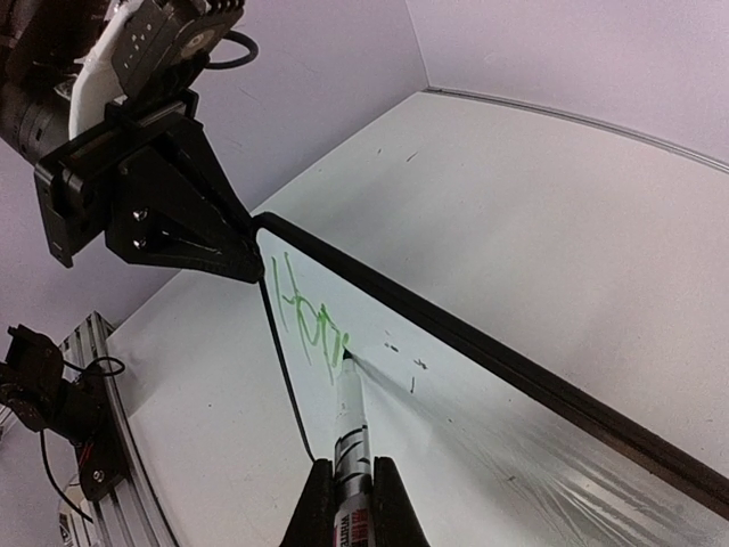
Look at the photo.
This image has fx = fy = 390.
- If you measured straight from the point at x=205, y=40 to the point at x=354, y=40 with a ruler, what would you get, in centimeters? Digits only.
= 57.2
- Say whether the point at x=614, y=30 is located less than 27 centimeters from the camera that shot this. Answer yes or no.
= No
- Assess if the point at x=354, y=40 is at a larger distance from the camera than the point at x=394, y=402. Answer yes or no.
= Yes
